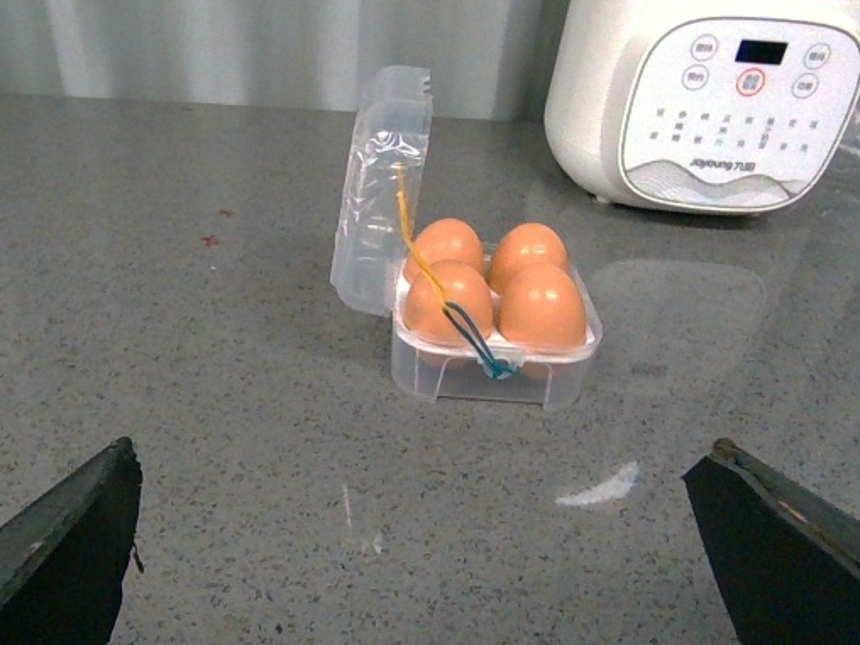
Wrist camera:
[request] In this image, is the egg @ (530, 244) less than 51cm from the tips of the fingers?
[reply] Yes
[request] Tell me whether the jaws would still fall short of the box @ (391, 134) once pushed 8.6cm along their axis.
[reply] Yes
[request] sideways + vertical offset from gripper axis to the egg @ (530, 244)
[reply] Right by 8.2cm / down by 7.0cm
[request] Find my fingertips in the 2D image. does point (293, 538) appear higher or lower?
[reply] Lower
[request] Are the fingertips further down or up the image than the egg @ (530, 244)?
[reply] Down
